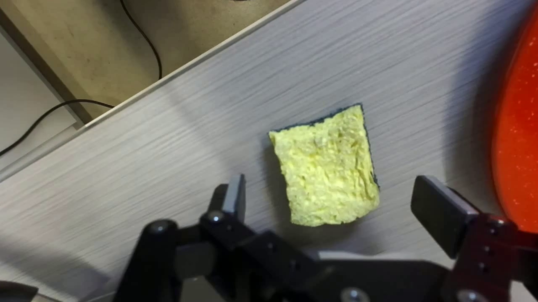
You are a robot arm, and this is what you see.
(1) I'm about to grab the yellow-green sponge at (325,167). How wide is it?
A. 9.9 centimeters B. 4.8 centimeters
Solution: B. 4.8 centimeters
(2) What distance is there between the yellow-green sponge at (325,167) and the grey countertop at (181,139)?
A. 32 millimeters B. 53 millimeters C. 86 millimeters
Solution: C. 86 millimeters
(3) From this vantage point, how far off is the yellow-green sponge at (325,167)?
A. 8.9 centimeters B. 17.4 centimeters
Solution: B. 17.4 centimeters
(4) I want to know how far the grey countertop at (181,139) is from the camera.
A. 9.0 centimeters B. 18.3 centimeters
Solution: B. 18.3 centimeters
